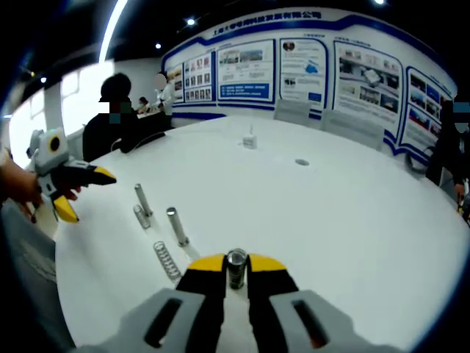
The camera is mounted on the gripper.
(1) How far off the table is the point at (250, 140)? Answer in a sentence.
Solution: Relative to the table, the height of the point at (250, 140) is 3.0 centimeters.
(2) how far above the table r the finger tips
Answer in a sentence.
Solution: The fingertips are 4.7 centimeters off the table.
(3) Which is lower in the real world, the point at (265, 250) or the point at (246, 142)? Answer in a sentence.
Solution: The one that's lower is the point at (265, 250).
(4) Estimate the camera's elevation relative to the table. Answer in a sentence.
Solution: The lens's height over the table is 16.6 centimeters.
